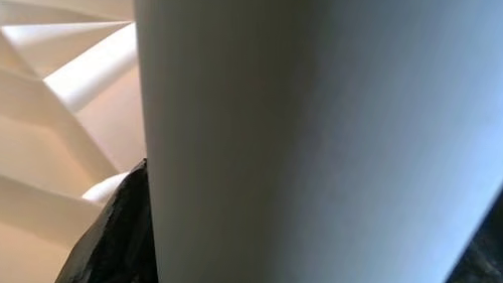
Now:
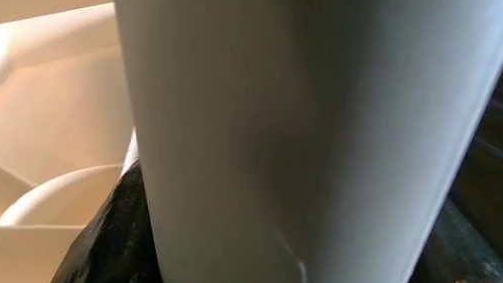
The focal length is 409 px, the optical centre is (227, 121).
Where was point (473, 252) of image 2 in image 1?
on the gripper
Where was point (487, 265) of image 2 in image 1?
on the gripper
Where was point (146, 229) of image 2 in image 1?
on the gripper
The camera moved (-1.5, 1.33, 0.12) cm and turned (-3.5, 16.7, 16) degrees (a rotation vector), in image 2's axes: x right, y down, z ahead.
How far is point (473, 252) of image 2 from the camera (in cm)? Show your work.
In image 1: it moves with the camera, so can't triangulate
Depth ≈ 5.9 cm
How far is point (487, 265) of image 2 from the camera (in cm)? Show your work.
In image 1: it moves with the camera, so can't triangulate
Depth ≈ 5.8 cm
